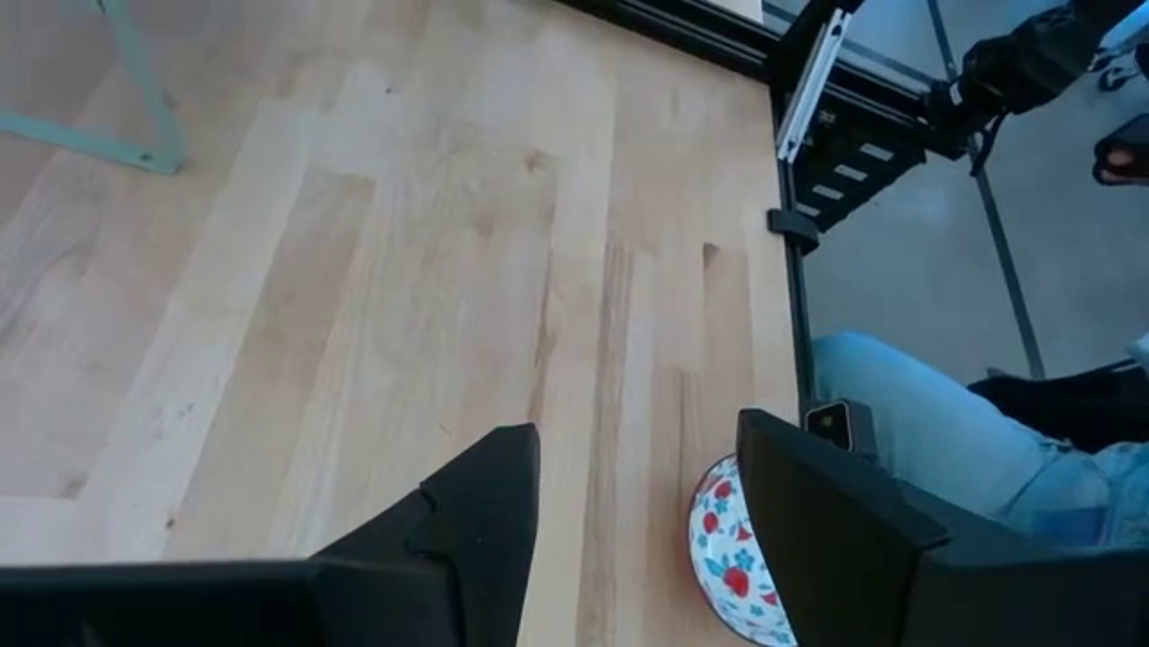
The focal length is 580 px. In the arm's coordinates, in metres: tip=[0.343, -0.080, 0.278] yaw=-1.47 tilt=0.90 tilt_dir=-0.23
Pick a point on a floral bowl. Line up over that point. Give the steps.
Floral bowl: at (727, 563)
Spot straight below the gripper: (419, 571)
Gap right in the image ≈ 0.204 m
Gap up in the image ≈ 0.011 m
Image right, in the arm's axes = (cos(yaw), sin(yaw)) = (cos(-1.47), sin(-1.47)) = (0.101, -0.995)
Image up, in the arm's axes = (-sin(yaw), cos(yaw)) = (0.995, 0.101)
Move = gap right × image right + gap up × image up = 0.204 × (0.101, -0.995) + 0.011 × (0.995, 0.101) = (0.032, -0.202) m
Target = tip + move = (0.343, -0.080) + (0.032, -0.202) = (0.375, -0.282) m
Distance to move = √(0.032² + (-0.202)²) = 0.205 m
Lined up before the move (within 0.02 m)? 0.205 ≥ 0.02, so no
